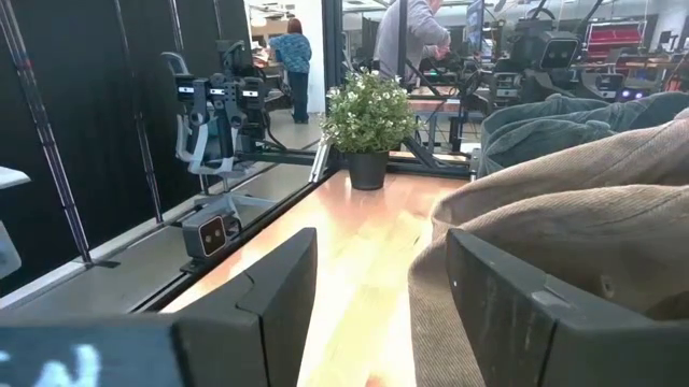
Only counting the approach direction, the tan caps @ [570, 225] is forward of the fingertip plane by 13 millimeters.
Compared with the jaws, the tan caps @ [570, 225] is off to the right.
